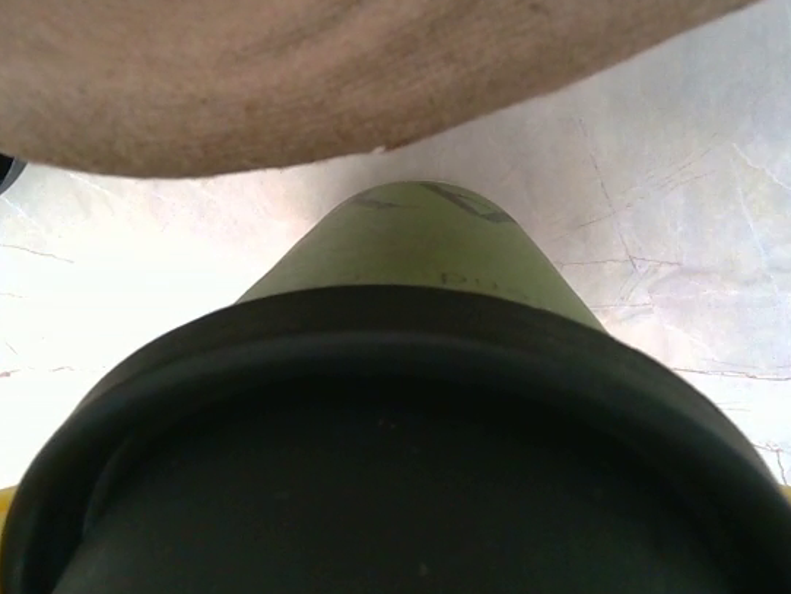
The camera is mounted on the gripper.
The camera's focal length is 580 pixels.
Alignment to the black lid at (409, 489), two components please: lateral and vertical. Report lengths in mm.
Move 2 mm to the right and 38 mm up.
Tell me how far into the scene the black lid at (409, 489) sits, measured from the camera. Report lengths in mm.
Roughly 45 mm from the viewpoint.
